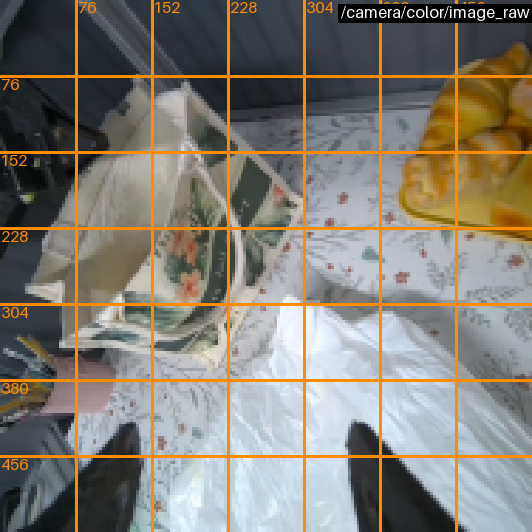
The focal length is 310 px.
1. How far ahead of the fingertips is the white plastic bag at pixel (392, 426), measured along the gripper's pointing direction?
12.0 centimeters or so.
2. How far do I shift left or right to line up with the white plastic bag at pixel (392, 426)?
From here, 13.3 centimeters to the right.
